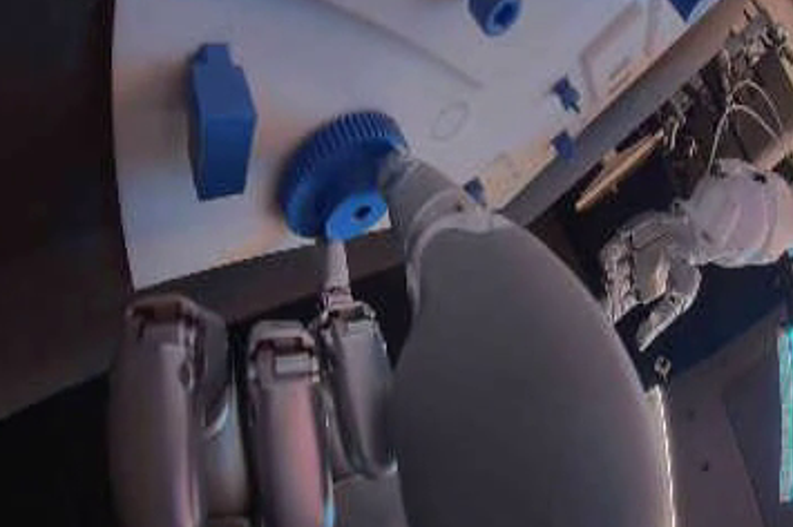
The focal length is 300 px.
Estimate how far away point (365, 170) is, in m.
0.114
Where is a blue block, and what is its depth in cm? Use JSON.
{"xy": [222, 117], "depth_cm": 5.0}
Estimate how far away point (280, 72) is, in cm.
7.3
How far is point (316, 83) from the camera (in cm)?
8.4
